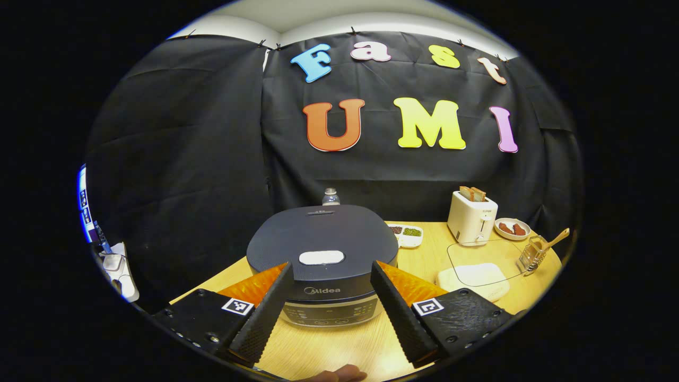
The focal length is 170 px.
How much distance lies between the dark grey rice cooker at (x=323, y=233) and the white oval button at (x=321, y=257), point to point? Use centimetres.
Answer:
6 cm
Could you work out the distance between the bottle at (x=330, y=196) and point (x=426, y=89)? Use centimetres.
Answer:
74 cm
Find the real distance, not the image one, between the white toaster at (x=472, y=217) and point (x=337, y=234). Use centimetres.
Answer:
40 cm
Looking at this photo, is the bottle at (x=330, y=196) or the white oval button at (x=321, y=257) farther from where the picture was taken?
Answer:
The bottle
In this picture, how far from the camera is point (x=338, y=122)? Use centimetres.
Answer:
77 cm
How far off is the white toaster at (x=472, y=217) from whoever took this picture? Use centimetres.
Answer:
37 cm
